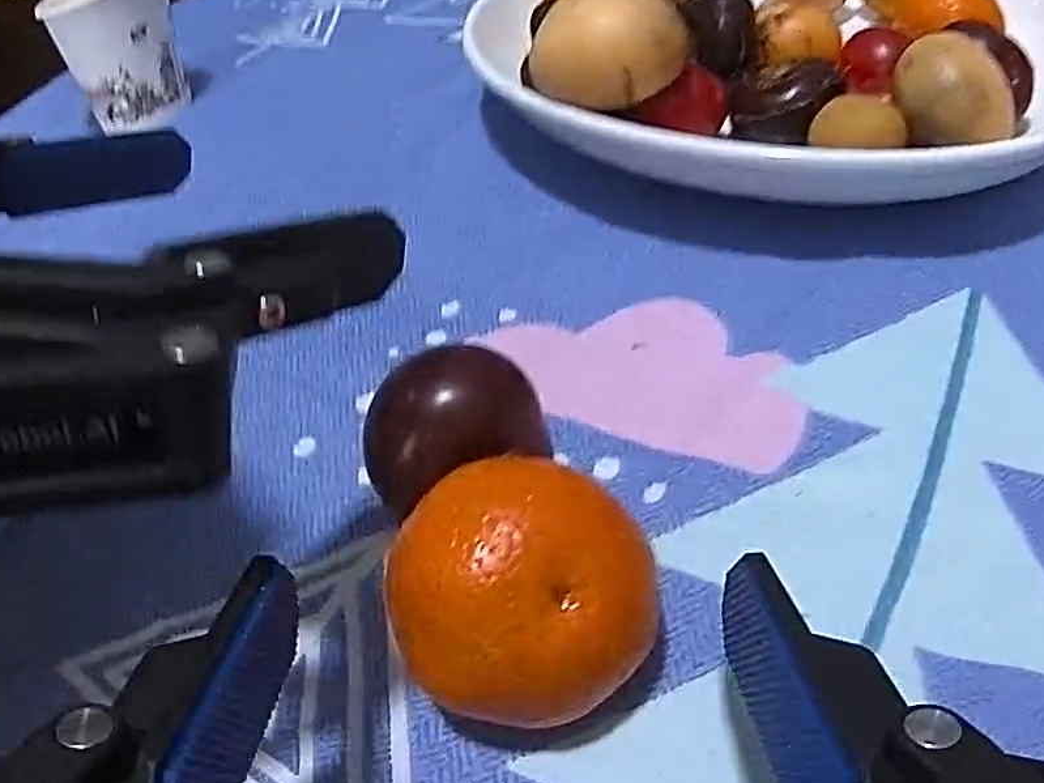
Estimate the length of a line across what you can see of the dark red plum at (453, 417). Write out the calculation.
Real size ~ 3.7 cm
Opposite edges: (362, 458), (532, 383)
Size in the image = sqrt((532 - 362)**2 + (458 - 383)**2) = 186 px
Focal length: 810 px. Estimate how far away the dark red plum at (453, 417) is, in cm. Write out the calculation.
Depth = focal length * real size / size in the image = 810 * 3.7 / 186 = 16.1 cm
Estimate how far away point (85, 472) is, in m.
0.09
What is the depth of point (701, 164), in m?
0.21
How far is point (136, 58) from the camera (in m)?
0.35
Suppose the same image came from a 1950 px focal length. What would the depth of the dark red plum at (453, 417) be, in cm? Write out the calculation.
Depth = focal length * real size / size in the image = 1950 * 3.7 / 186 = 38.8 cm
